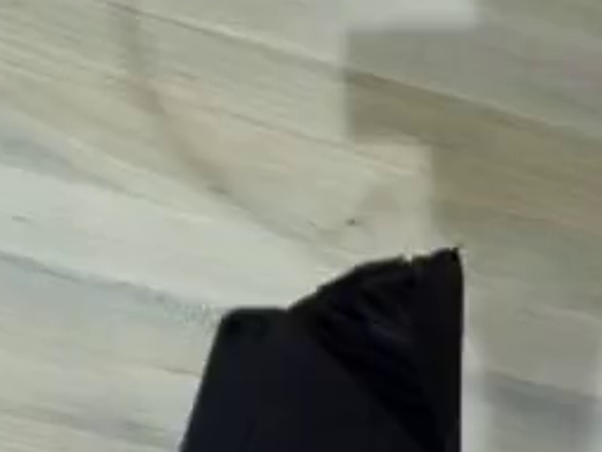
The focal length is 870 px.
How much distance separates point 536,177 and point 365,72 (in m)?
0.100

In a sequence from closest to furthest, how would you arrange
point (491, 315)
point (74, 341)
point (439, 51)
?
1. point (439, 51)
2. point (491, 315)
3. point (74, 341)

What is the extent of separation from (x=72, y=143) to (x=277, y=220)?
10.6 cm

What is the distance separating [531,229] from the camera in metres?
0.430

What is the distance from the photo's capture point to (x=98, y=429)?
0.503 m

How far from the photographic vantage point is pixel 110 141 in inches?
17.74

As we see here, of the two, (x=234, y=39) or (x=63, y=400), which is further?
(x=63, y=400)

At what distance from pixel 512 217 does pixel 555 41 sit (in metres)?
0.091

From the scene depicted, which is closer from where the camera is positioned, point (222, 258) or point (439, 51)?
point (439, 51)

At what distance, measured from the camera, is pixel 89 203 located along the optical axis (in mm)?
463

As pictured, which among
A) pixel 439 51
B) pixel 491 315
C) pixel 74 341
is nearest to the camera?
pixel 439 51

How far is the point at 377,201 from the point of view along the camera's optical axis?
438 millimetres

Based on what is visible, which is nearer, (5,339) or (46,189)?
(46,189)

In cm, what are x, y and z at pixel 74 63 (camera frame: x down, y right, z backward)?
(-7.8, -10.5, -44.1)

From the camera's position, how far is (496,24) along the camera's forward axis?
40.2cm

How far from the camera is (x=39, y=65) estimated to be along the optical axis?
44.4 centimetres

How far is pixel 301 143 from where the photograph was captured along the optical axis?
1.429ft

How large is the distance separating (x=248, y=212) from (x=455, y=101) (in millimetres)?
119

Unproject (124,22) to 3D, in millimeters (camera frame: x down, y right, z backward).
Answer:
(-97, -81, -431)

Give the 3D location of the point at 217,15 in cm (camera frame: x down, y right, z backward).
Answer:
(-10.0, -3.8, -42.3)

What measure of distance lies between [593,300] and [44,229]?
0.284 metres

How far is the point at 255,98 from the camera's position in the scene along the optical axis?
0.432m

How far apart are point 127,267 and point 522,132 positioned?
0.702ft
